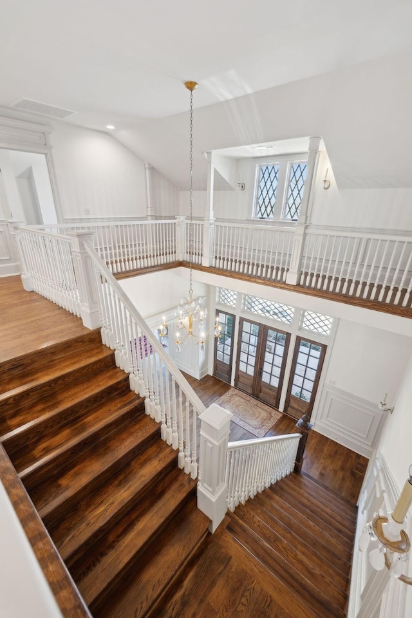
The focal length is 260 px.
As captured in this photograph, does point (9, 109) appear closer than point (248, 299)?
Yes

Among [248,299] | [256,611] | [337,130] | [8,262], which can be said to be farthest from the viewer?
[248,299]

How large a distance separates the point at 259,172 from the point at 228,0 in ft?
13.3

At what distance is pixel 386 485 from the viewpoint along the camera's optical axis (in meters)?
2.32

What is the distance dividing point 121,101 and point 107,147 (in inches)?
78.1

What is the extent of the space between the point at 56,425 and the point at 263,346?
4.76 metres

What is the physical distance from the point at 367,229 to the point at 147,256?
159 inches

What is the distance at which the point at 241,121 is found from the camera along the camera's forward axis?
400 cm

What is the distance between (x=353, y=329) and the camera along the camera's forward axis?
15.4ft

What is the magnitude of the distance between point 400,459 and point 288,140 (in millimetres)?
4428

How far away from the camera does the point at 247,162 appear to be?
5785 millimetres

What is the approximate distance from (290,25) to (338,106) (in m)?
1.44

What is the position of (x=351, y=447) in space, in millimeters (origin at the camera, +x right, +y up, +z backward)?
(2738, -2604, -4926)

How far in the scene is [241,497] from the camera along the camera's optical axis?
257cm

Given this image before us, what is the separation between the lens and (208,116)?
4.09m

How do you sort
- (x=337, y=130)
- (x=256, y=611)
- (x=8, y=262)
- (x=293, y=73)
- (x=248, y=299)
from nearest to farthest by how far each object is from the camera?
(x=256, y=611), (x=293, y=73), (x=337, y=130), (x=8, y=262), (x=248, y=299)

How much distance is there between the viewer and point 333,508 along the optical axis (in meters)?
3.27

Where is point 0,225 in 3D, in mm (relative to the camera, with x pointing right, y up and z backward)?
(-3461, 1403, -4395)

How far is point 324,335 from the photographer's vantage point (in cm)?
513

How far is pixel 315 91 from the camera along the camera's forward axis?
3.16 m

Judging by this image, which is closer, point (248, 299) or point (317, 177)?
point (317, 177)

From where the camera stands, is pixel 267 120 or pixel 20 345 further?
pixel 267 120

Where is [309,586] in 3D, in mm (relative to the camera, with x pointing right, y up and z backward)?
(774, -2064, -1945)
